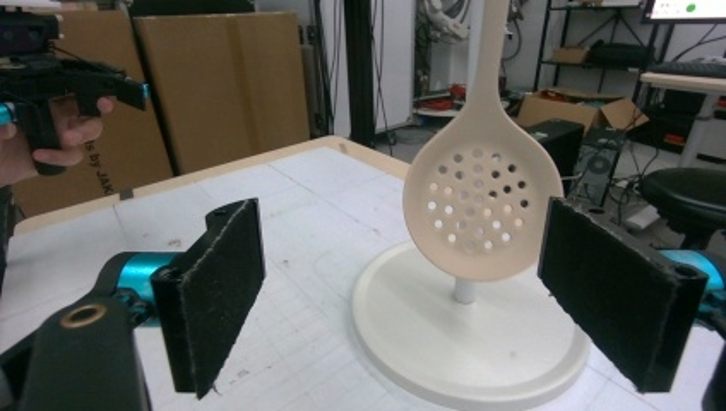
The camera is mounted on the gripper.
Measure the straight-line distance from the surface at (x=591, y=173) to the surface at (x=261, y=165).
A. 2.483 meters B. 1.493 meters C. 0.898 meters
B
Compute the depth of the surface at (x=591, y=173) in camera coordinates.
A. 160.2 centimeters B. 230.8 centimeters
A
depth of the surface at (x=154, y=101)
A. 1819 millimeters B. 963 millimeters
A
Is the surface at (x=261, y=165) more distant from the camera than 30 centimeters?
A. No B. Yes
B
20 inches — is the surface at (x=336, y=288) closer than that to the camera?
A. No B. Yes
B
